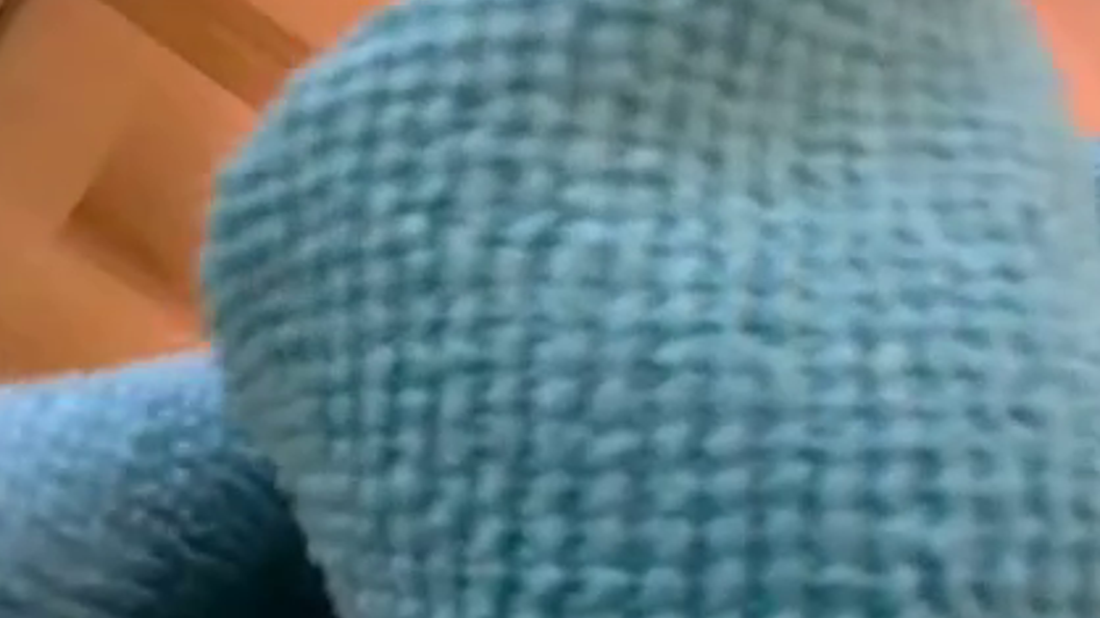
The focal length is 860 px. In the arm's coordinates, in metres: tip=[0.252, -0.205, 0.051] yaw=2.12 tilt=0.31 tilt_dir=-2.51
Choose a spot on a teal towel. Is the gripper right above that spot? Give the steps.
Teal towel: at (722, 395)
Going straight down, the gripper lands at: (684, 544)
Error right in the image ≈ -0.003 m
Error up in the image ≈ 0.022 m
Image right, in the arm's axes = (cos(yaw), sin(yaw)) = (cos(2.12), sin(2.12)) = (-0.522, 0.853)
Image up, in the arm's axes = (-sin(yaw), cos(yaw)) = (-0.853, -0.522)
Move = error right * image right + error up * image up = -0.003 * (-0.522, 0.853) + 0.022 * (-0.853, -0.522) = (-0.017, -0.014) m
Target = tip + move = (0.252, -0.205) + (-0.017, -0.014) = (0.235, -0.219) m
Length of the move = sqrt((-0.017)^2 + (-0.014)^2) = 0.022 m
Lined up (within 0.02 m)? 0.022 >= 0.02, so no
